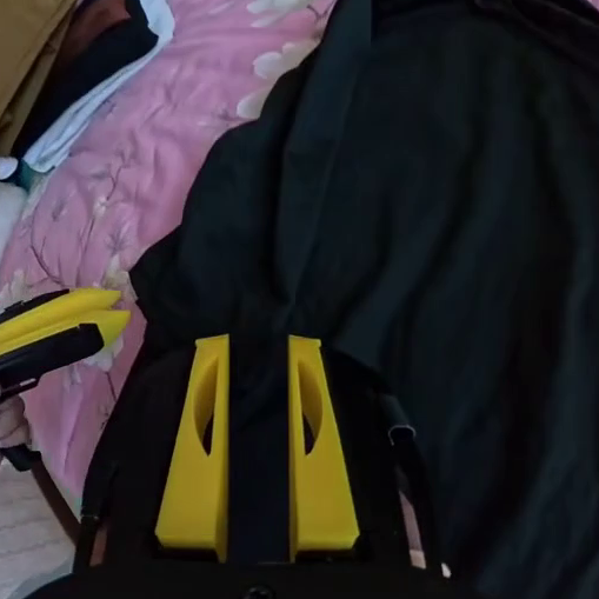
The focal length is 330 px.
Question: Find the depth of the spot at pixel (187, 283).
A: 11.5cm
B: 21.8cm
Answer: B

Question: How far is the spot at pixel (468, 503) from the spot at pixel (441, 79)?
A: 50.6cm
B: 26.8cm
C: 14.2cm
D: 7.5cm
Answer: B

Question: Estimate depth: the spot at pixel (326, 298).
A: 20.0cm
B: 37.8cm
Answer: A

Question: Work out how far the spot at pixel (37, 257) is from the camera's viewpoint.
A: 36.4cm
B: 4.9cm
C: 9.6cm
D: 18.7cm
Answer: A

Question: Estimate how far from the lens the spot at pixel (272, 55) is.
A: 12.3cm
B: 57.3cm
C: 26.5cm
D: 5.7cm
Answer: C

